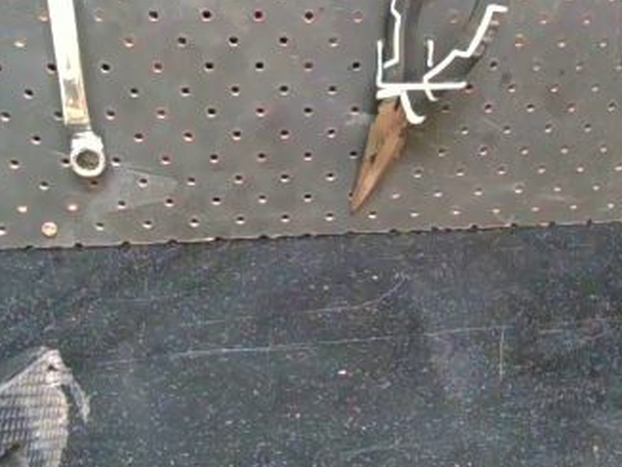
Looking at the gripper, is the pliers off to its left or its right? right
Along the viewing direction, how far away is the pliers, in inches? 13.3 inches
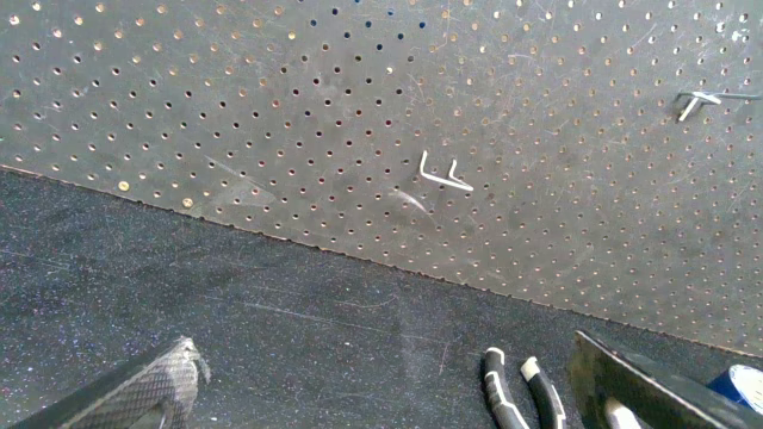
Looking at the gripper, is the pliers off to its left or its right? right
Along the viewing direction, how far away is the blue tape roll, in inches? 12.9 inches
